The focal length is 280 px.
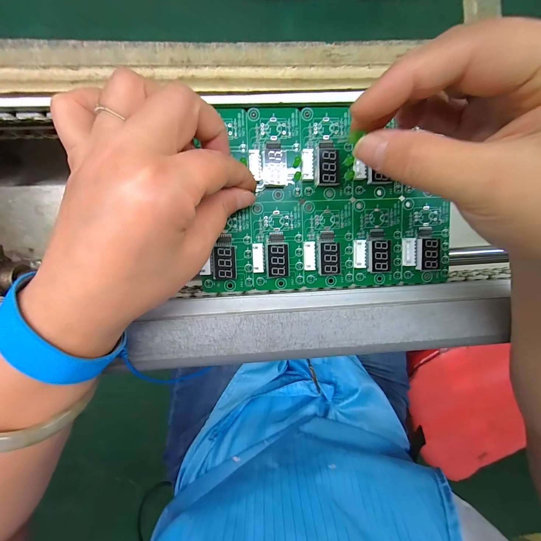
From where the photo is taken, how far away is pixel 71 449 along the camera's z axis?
3.443 ft

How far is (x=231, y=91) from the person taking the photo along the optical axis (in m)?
0.178

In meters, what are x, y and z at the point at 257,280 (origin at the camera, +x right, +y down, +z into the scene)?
(-0.009, 0.007, 0.199)

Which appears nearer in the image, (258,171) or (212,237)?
(212,237)

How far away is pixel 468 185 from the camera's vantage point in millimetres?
109

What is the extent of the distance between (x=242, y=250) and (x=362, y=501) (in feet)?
0.589

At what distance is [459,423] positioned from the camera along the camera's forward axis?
55.9 centimetres

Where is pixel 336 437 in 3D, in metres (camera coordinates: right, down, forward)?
(0.063, 0.158, 0.261)

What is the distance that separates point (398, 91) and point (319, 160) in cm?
8.4

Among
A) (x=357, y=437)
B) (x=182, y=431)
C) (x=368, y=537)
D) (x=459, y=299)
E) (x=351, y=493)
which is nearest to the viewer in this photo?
(x=368, y=537)

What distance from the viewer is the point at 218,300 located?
0.193 m

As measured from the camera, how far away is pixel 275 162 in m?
0.186

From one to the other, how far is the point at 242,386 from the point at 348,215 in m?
0.258

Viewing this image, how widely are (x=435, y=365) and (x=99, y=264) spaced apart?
64.1 cm

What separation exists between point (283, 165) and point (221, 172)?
0.203ft

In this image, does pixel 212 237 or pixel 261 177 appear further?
pixel 261 177

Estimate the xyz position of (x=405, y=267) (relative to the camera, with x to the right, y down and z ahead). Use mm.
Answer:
(101, -2, 207)

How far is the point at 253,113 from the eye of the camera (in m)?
0.187

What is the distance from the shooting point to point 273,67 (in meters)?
0.172

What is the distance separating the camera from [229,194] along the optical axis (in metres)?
0.166

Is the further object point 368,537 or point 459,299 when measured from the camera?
point 459,299

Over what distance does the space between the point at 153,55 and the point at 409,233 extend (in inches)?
8.07

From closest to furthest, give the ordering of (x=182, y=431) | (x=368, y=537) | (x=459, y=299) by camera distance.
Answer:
(x=368, y=537)
(x=459, y=299)
(x=182, y=431)
